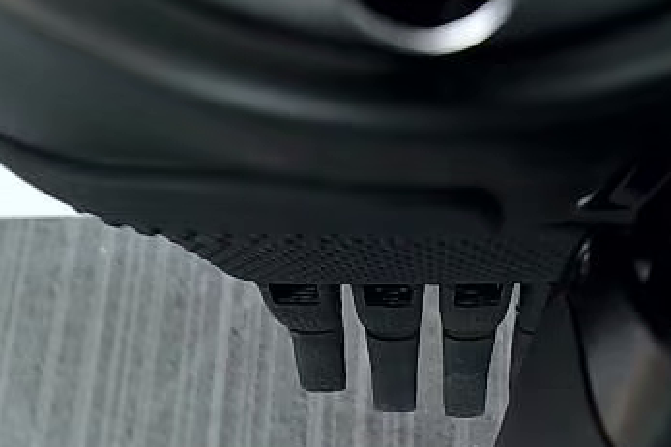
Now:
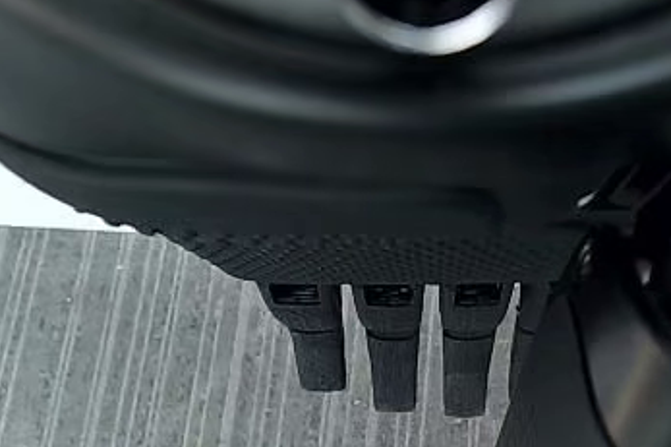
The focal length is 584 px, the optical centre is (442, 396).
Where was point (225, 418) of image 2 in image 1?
[215, 392]
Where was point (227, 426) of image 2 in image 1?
[217, 400]
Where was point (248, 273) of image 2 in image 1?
on the gripper
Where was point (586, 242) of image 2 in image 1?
on the gripper
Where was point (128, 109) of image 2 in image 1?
on the gripper
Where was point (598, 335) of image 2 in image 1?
on the gripper
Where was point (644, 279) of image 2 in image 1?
on the gripper
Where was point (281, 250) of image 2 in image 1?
on the gripper
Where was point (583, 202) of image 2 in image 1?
on the gripper
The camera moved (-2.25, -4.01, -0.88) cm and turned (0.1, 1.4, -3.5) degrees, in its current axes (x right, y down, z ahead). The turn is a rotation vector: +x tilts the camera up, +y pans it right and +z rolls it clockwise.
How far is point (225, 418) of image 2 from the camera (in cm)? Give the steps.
Same point in image 1: (215, 392)
Lens distortion: small
Corrected for the turn = (215, 392) rotated by (-0.1, -1.4, 3.5) degrees = (199, 379)
Disparity in y = 379 − 418 = -39 px
Pixels from centre = 379 − 396 = -17 px
Depth = (focal length × move down − pixels from centre × move ahead) / disparity = (584 × (-4.01) − (-17) × (-0.88)) / (-39) = (-2341.84 − 14.96) / (-39) = -2356.8 / (-39) = 60.4 cm
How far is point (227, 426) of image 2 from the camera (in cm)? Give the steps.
Same point in image 1: (217, 400)
Lens distortion: small
Corrected for the turn = (217, 400) rotated by (-0.1, -1.4, 3.5) degrees = (201, 387)
Disparity in y = 387 − 426 = -39 px
Pixels from centre = 387 − 396 = -9 px
Depth = (focal length × move down − pixels from centre × move ahead) / disparity = (584 × (-4.01) − (-9) × (-0.88)) / (-39) = (-2341.84 − 7.92) / (-39) = -2349.76 / (-39) = 60.3 cm
